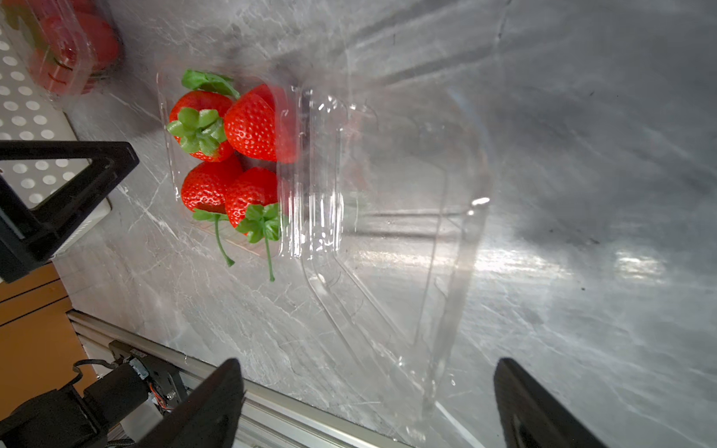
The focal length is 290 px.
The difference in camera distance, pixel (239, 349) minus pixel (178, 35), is 4.0 in.
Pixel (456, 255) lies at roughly 5.9 in from the camera.
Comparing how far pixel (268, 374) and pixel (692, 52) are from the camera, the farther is pixel (268, 374).
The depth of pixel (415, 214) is 6.0 in.
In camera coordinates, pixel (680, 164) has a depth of 3.8 in.
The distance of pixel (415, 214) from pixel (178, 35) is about 7.8 in.
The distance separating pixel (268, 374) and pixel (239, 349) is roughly 1.6 in.
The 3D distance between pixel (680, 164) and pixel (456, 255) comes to 3.5 in.
